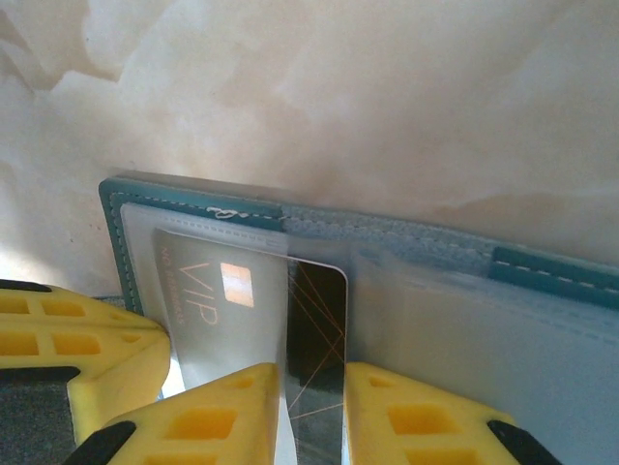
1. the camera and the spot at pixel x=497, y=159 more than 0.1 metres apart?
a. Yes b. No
b
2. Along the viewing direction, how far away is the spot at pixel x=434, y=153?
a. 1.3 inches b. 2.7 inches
b
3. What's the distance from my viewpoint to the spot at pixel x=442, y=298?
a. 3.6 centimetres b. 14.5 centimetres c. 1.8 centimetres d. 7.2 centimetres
d
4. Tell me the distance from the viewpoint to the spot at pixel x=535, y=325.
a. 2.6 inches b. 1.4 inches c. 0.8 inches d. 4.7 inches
a
